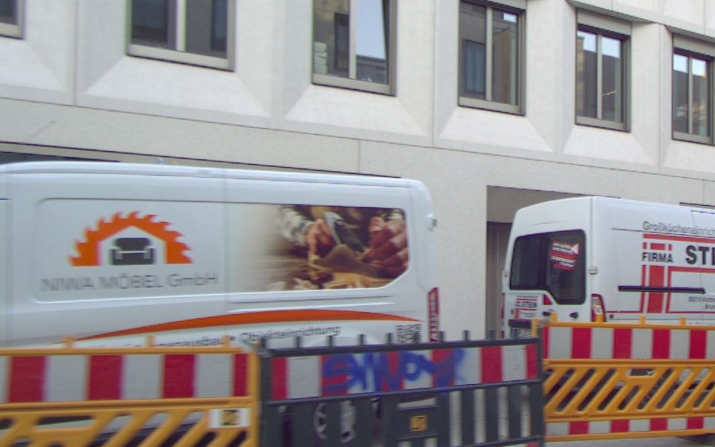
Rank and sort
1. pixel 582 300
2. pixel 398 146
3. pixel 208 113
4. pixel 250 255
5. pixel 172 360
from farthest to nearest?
pixel 398 146 → pixel 208 113 → pixel 582 300 → pixel 250 255 → pixel 172 360

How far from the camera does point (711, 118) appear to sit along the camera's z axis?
14.1 metres

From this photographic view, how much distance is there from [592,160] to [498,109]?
2.16m

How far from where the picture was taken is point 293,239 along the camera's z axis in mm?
5985

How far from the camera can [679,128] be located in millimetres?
13764

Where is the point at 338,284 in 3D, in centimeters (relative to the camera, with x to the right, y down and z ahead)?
(-15, 52, 607)

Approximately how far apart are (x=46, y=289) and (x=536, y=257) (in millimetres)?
3627

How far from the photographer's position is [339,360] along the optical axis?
4382mm

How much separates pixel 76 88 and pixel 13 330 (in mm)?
5105

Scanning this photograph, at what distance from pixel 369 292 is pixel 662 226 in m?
3.86

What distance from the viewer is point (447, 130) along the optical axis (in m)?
11.4

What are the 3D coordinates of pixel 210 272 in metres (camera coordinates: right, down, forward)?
(-1.17, 0.39, 5.69)

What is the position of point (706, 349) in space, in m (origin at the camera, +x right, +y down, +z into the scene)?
(3.13, 1.09, 5.60)

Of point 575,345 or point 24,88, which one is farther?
point 24,88

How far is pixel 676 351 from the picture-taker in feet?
18.1

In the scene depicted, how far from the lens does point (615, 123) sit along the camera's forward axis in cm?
1319

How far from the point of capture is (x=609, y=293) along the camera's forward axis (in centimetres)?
715

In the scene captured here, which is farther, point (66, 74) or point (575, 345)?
point (66, 74)

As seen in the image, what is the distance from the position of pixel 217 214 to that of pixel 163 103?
4.52 m

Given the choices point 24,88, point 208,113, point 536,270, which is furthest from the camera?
point 208,113

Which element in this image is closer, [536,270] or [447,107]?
[536,270]

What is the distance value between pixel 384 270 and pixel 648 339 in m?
2.43

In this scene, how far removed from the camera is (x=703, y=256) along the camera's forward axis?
779cm
